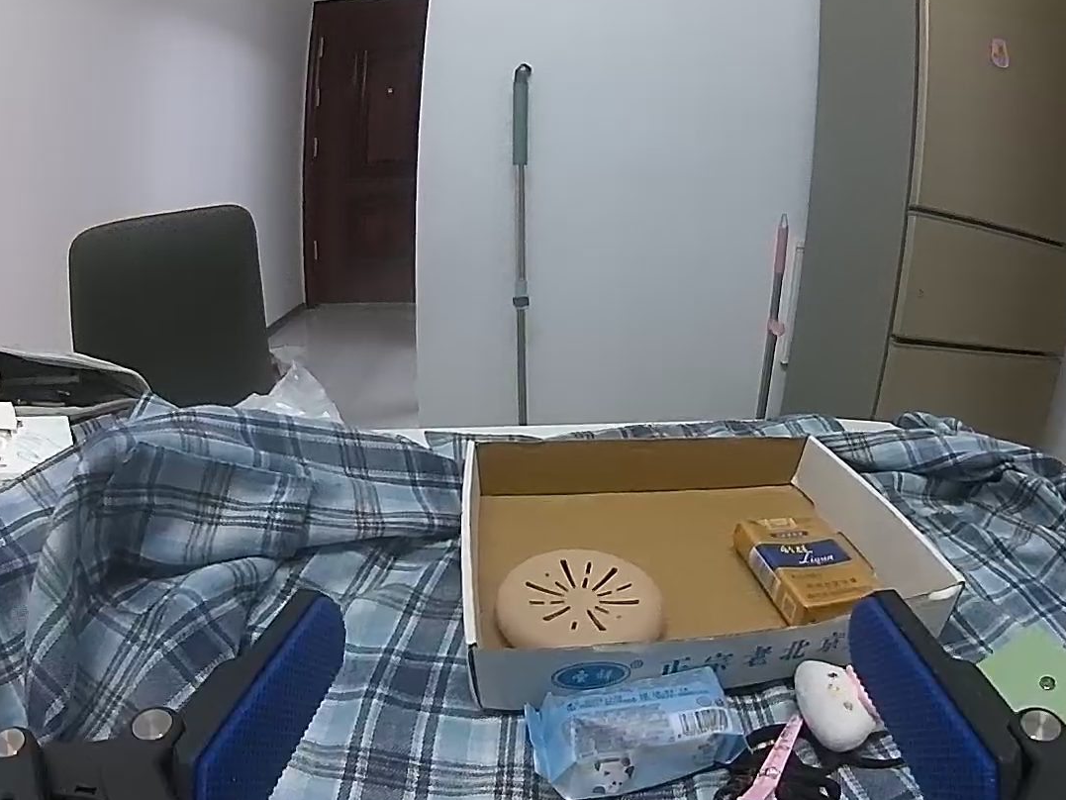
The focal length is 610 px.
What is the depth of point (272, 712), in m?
0.073
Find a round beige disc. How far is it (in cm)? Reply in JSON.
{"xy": [579, 600], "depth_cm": 28.3}
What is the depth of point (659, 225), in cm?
139.4
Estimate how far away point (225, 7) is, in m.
2.020
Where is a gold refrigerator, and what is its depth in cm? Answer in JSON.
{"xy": [973, 147], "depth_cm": 90.0}
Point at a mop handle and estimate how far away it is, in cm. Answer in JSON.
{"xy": [520, 245], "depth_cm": 135.9}
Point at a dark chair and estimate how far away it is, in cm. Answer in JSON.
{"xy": [169, 304], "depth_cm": 78.9}
